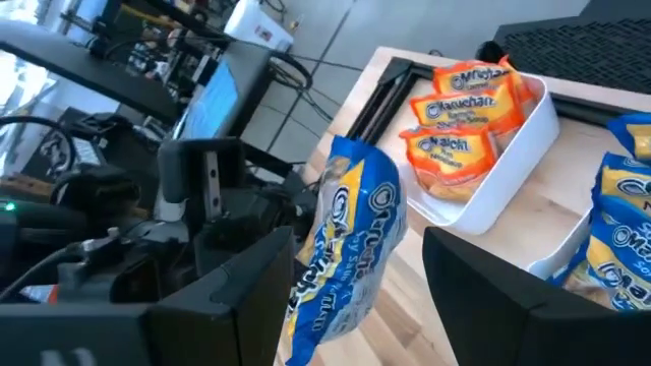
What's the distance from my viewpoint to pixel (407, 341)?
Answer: 44.8 centimeters
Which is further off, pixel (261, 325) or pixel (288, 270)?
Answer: Pixel (288, 270)
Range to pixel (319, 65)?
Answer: 232.8 centimeters
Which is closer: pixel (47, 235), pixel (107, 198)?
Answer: Pixel (47, 235)
